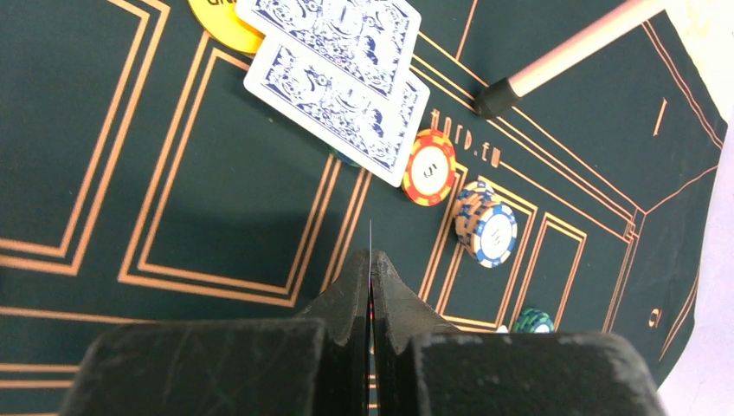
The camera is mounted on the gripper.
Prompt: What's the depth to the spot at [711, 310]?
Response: That's 531 mm.

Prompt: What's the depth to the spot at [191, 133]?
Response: That's 153 mm.

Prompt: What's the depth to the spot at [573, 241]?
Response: That's 343 mm.

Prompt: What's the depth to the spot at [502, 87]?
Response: That's 225 mm.

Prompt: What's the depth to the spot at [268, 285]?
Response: That's 183 mm.

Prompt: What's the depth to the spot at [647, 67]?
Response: That's 373 mm.

